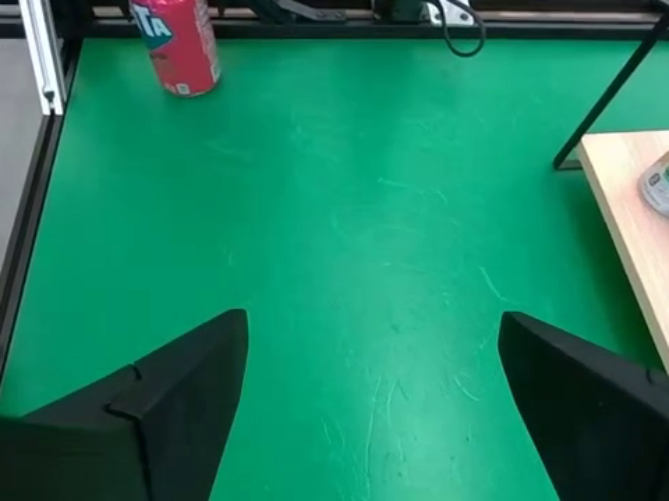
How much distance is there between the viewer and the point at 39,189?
1.333 feet

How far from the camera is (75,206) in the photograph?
1.318 feet

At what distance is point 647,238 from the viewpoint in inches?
14.89

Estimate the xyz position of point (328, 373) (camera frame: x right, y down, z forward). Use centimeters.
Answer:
(-0.5, 9.7, 35.5)

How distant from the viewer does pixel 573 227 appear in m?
0.433

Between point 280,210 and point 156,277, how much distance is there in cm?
12.2

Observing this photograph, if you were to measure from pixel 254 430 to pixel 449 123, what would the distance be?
1.165 feet

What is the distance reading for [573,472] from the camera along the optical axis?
7.9cm

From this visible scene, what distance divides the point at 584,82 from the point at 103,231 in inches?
21.23

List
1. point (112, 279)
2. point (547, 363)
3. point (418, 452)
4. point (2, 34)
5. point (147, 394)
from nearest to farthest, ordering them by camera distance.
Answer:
point (147, 394) < point (547, 363) < point (418, 452) < point (112, 279) < point (2, 34)

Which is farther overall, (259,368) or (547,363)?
(259,368)

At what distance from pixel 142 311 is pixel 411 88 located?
0.356 meters

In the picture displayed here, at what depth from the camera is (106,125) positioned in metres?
0.443

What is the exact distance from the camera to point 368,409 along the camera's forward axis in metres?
0.346

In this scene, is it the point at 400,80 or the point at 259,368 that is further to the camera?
the point at 400,80

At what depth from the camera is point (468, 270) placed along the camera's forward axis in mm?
404

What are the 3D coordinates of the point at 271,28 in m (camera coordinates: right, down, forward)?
(-0.071, -0.249, 0.502)
